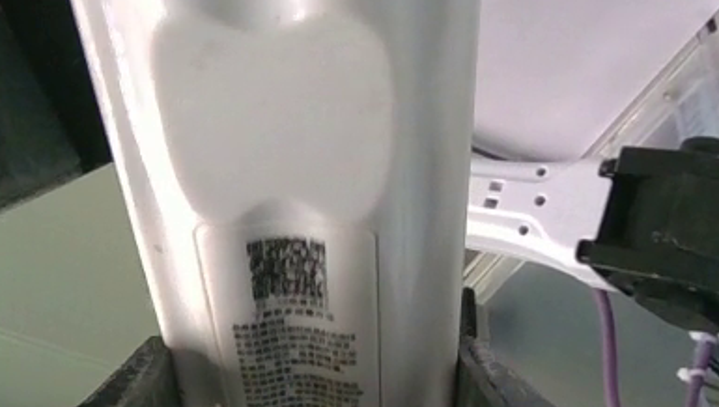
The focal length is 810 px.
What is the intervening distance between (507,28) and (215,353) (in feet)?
2.09

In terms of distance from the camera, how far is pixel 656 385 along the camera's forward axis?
570mm

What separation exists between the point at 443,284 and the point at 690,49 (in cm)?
65.6

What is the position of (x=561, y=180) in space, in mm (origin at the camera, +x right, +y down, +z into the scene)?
(108, -12, 439)

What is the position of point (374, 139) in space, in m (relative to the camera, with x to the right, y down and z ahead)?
(0.002, -0.008, 0.103)

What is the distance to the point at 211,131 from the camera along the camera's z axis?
4.05 inches

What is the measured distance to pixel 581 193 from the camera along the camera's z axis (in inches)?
16.94

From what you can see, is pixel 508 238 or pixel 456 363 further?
pixel 508 238

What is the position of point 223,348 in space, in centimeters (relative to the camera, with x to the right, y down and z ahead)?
(-2.1, 2.3, 12.3)

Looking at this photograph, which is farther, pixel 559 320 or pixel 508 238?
pixel 559 320

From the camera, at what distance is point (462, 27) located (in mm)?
101

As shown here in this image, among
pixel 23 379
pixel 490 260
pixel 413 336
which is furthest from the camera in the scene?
pixel 23 379

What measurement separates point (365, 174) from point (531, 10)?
0.63m

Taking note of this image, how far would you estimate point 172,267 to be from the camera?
0.12 meters

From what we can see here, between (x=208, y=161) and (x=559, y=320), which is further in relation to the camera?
(x=559, y=320)

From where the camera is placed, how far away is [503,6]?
27.57 inches

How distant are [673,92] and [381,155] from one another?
657mm

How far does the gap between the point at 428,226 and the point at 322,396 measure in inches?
1.36

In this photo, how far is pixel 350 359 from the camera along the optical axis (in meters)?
0.12

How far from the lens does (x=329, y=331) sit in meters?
0.12

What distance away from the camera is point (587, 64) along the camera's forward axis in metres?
0.74

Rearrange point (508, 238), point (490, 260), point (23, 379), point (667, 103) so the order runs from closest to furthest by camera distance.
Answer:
point (508, 238)
point (667, 103)
point (490, 260)
point (23, 379)

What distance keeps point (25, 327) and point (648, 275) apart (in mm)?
1528
